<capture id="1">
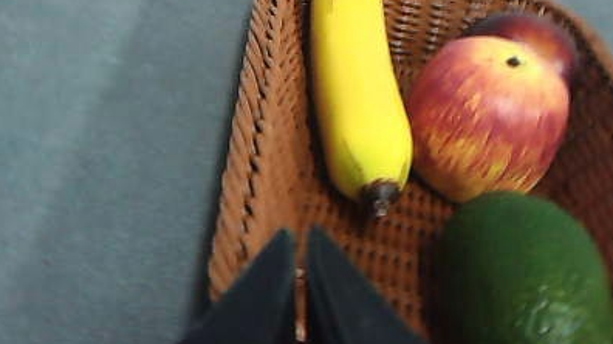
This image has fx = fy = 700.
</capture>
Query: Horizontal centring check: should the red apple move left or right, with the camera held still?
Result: left
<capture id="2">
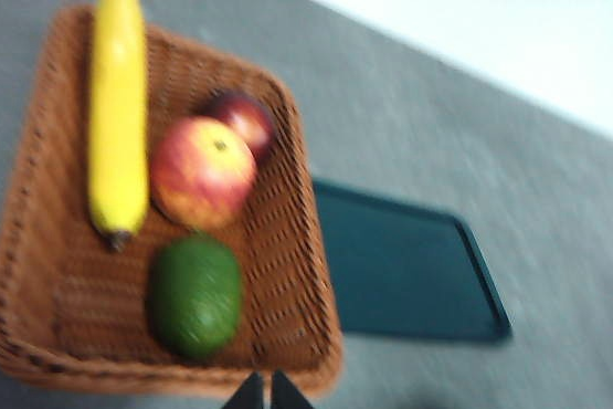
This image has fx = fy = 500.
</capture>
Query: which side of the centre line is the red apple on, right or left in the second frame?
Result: left
